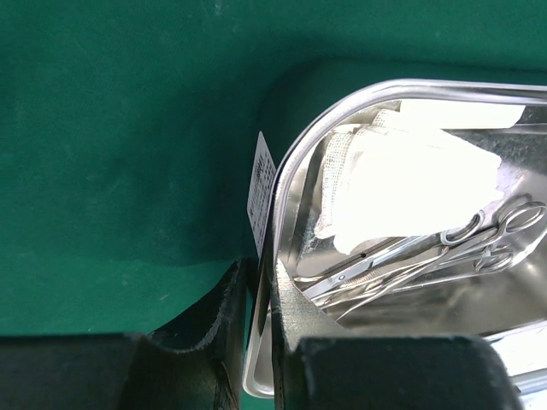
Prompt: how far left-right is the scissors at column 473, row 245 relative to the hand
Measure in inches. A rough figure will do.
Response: Right 5 inches.

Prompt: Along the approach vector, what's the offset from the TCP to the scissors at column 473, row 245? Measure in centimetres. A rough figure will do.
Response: About 4 centimetres.

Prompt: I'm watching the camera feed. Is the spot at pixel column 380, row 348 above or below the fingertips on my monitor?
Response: Below.

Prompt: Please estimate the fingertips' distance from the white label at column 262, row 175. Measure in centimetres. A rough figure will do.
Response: About 5 centimetres.

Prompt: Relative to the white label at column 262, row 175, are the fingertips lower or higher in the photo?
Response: Lower.

